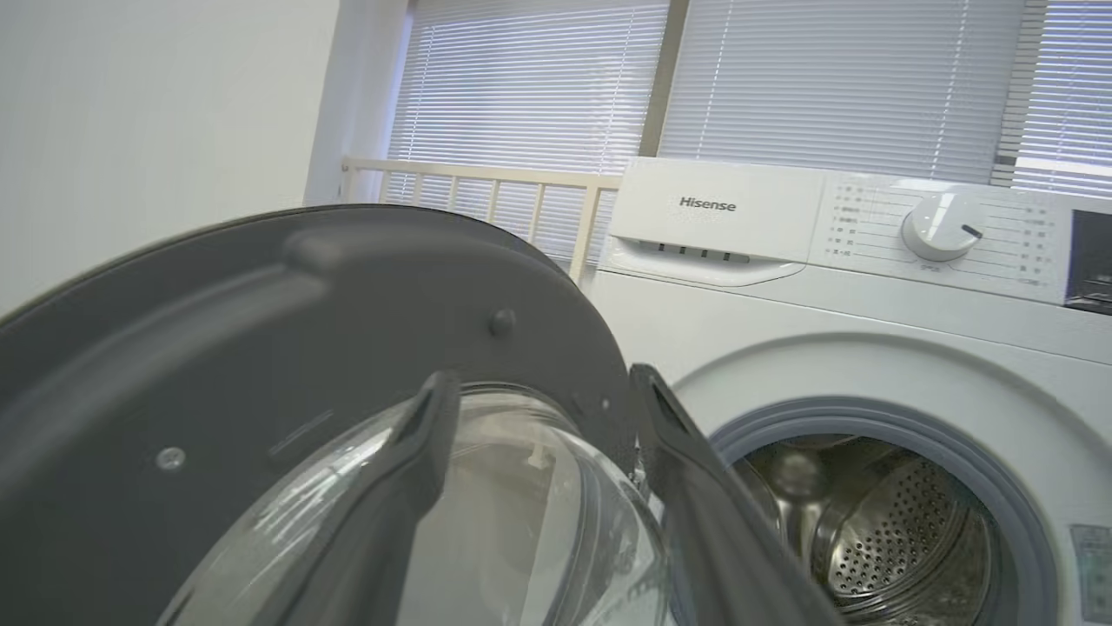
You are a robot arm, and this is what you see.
Comparing closeness to the camera, which of these claims is accurate: the white knob seen at [943, 223] is nearer or the white railing seen at [596, 183] is nearer? Answer: the white knob is nearer
Which side of the white knob seen at [943, 223], left or right from the camera's view, can a gripper come in from sideways with no risk of bumping the white railing seen at [596, 183]? Answer: right
Moving at the same steady speed straight from the camera, which could the gripper reach last, the white knob seen at [943, 223] or the white railing seen at [596, 183]? Answer: the white railing
Name the side of the white railing seen at [596, 183] where the white knob seen at [943, 223] is, left or right. Answer: right
